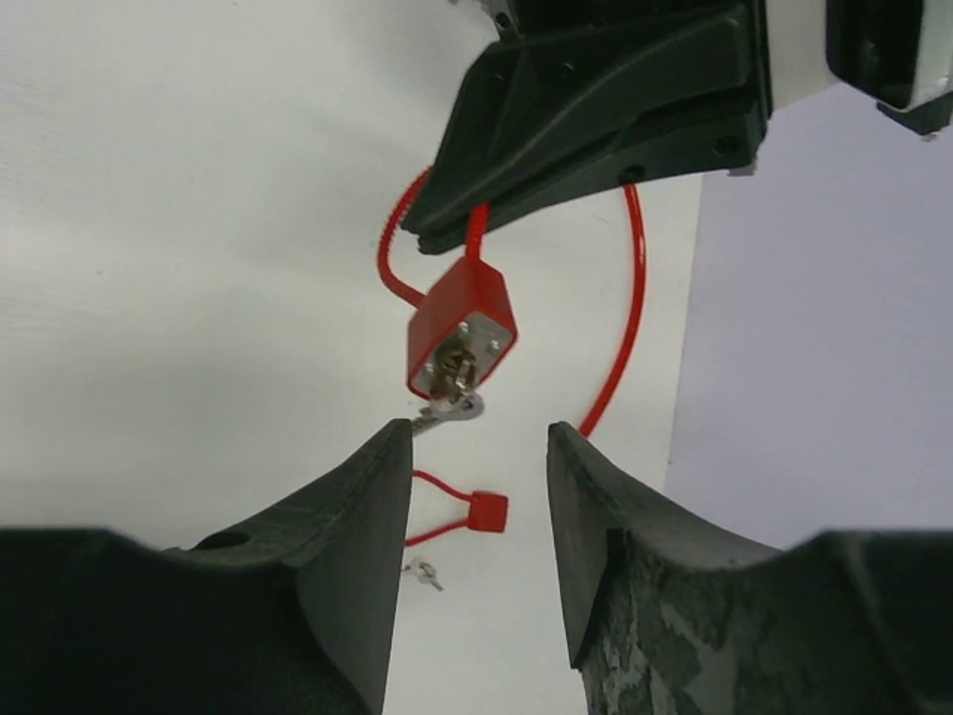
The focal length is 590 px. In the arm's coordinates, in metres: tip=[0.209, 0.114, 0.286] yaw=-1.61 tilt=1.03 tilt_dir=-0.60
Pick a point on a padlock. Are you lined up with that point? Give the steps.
Padlock: at (462, 328)
Spot straight below the gripper: (183, 374)
Error right in the picture ≈ -0.002 m
Error up in the picture ≈ 0.028 m
Picture right, in the arm's axes = (cos(yaw), sin(yaw)) = (cos(-1.61), sin(-1.61)) = (-0.039, -0.999)
Picture up, in the arm's axes = (-sin(yaw), cos(yaw)) = (0.999, -0.039)
Move = error right × picture right + error up × picture up = -0.002 × (-0.039, -0.999) + 0.028 × (0.999, -0.039) = (0.028, 0.001) m
New position = tip + move = (0.209, 0.114) + (0.028, 0.001) = (0.237, 0.115) m
Length of the move = √(0.028² + 0.001²) = 0.028 m
Lined up (within 0.02 m)? 0.028 ≥ 0.02, so no
